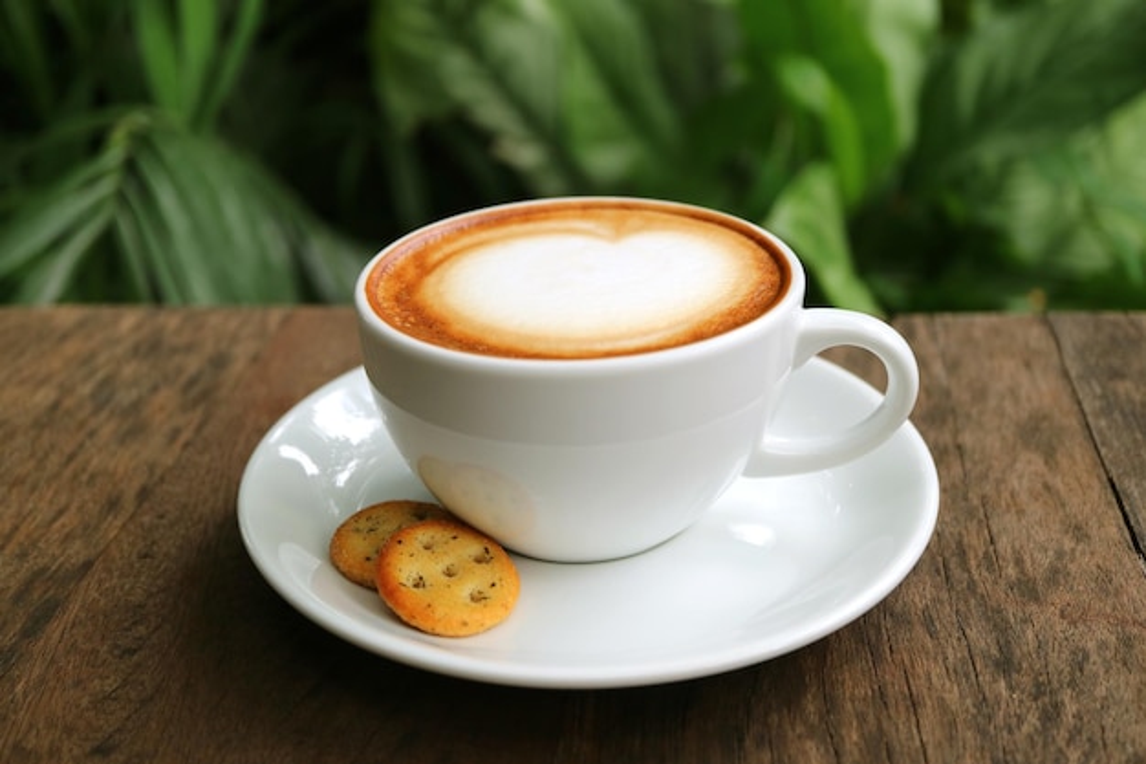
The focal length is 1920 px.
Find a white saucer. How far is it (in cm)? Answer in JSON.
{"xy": [628, 601], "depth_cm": 40.9}
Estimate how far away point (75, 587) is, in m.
0.436
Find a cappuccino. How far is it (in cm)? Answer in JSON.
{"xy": [575, 281], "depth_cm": 42.7}
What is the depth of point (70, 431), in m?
0.518
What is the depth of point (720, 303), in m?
0.418
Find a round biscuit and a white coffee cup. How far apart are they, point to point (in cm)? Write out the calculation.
Round biscuit: at (447, 579), depth ≈ 39.9 cm
White coffee cup: at (608, 407), depth ≈ 39.1 cm
Difference across the image ≈ 4.9 cm
Depth difference = 39.9 − 39.1 = 0.8 cm
Straight-line distance = √(difference across the image² + depth difference²) = √(4.9² + 0.8²) = 5.0 cm
